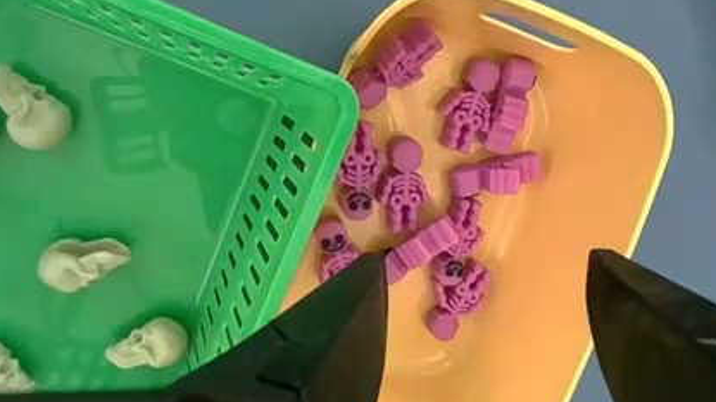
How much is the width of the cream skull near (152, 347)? about 1.4 cm
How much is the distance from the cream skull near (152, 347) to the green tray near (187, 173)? about 5.8 cm
